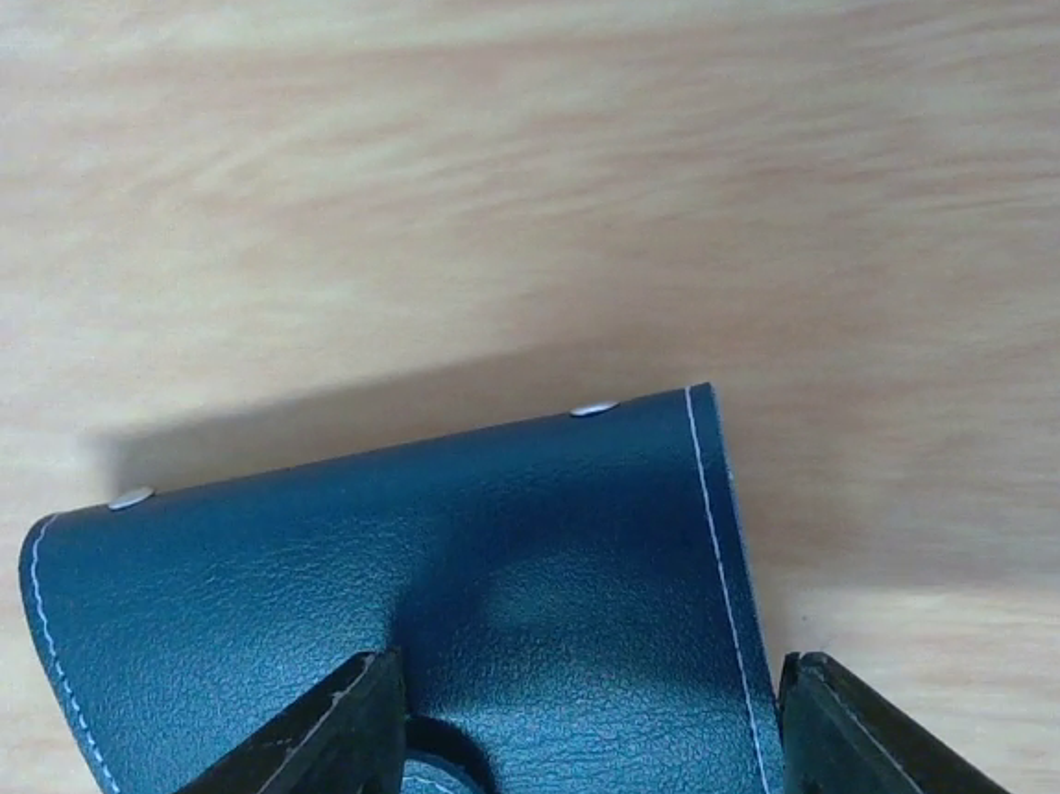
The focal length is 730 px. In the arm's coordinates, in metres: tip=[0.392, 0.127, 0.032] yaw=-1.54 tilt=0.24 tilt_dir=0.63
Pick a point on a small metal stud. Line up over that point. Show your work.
Small metal stud: at (133, 497)
Spot straight below the gripper: (590, 689)
Offset right in the image ≈ -0.071 m
Offset up in the image ≈ 0.019 m
Image right, in the arm's axes = (cos(yaw), sin(yaw)) = (cos(-1.54), sin(-1.54)) = (0.031, -1.000)
Image up, in the arm's axes = (-sin(yaw), cos(yaw)) = (1.000, 0.031)
Move = offset right × image right + offset up × image up = -0.071 × (0.031, -1.000) + 0.019 × (1.000, 0.031) = (0.017, 0.072) m
Goal = tip + move = (0.392, 0.127) + (0.017, 0.072) = (0.409, 0.199) m
Distance to move = √(0.017² + 0.072²) = 0.074 m
Lined up already (within 0.02 m)? 0.074 ≥ 0.02, so no
